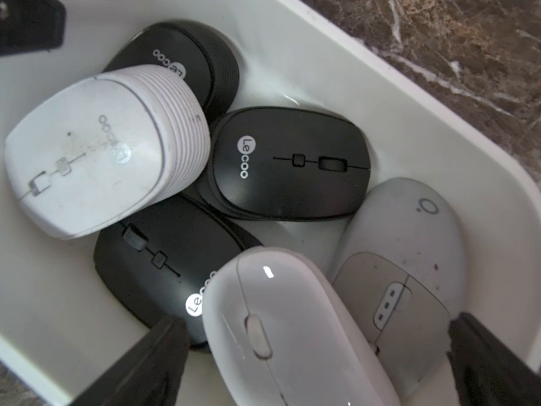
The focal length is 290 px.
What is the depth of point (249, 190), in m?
0.148
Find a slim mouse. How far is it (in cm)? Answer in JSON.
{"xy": [399, 270], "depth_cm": 13.5}
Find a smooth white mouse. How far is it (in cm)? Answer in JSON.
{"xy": [312, 367], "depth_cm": 10.4}
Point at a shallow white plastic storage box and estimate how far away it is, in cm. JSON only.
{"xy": [17, 283], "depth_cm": 12.4}
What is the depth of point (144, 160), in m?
0.125
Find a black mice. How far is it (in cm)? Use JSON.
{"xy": [286, 169], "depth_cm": 15.1}
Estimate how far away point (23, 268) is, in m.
0.129
